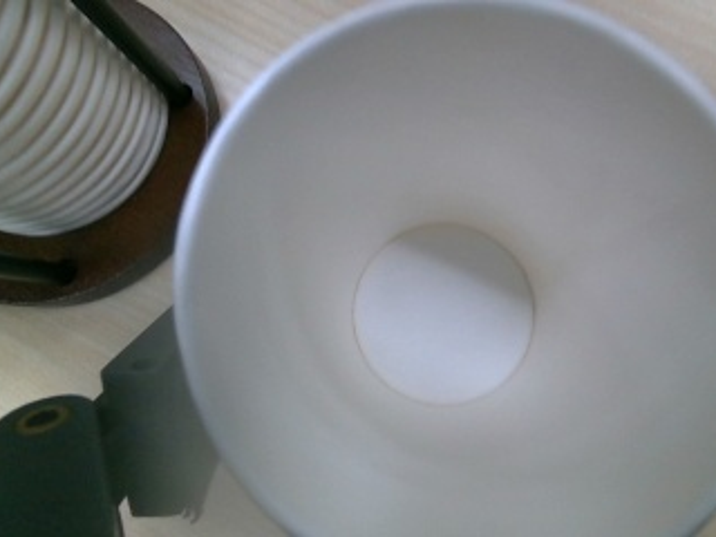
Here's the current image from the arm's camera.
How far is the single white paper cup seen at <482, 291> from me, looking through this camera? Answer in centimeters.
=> 14.4 cm
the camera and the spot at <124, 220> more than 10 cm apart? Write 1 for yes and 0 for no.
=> 1
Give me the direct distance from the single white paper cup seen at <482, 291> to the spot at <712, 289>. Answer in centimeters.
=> 7.2 cm
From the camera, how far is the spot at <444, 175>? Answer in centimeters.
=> 11.9 cm
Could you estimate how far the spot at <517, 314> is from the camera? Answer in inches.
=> 5.6 in
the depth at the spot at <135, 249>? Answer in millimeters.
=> 151 mm
